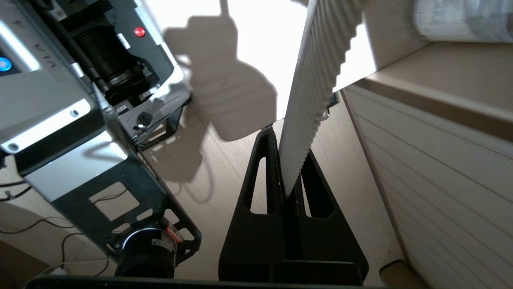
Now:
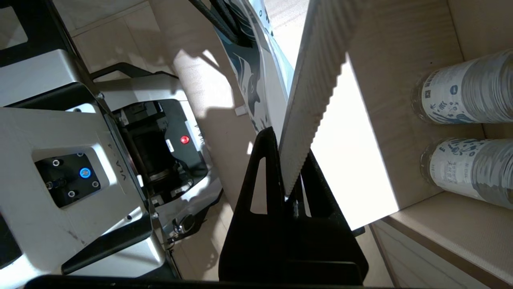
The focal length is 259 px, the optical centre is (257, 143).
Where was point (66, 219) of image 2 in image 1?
out of view
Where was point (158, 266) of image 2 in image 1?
[121, 161]
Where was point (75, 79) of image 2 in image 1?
out of view
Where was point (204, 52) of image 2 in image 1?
out of view
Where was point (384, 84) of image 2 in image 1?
out of view
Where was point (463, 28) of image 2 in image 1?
out of view
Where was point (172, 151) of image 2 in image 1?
[128, 47]
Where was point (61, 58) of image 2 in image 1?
out of view
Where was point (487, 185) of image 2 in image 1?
[482, 16]
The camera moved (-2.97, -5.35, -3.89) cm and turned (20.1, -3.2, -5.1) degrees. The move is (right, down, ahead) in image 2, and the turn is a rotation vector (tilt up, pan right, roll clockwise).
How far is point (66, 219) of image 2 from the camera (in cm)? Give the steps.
Match in image 1: out of view, so can't triangulate
Estimated depth ≈ 23.6 cm
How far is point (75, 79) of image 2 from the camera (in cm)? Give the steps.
Match in image 1: out of view, so can't triangulate
Estimated depth ≈ 38.4 cm
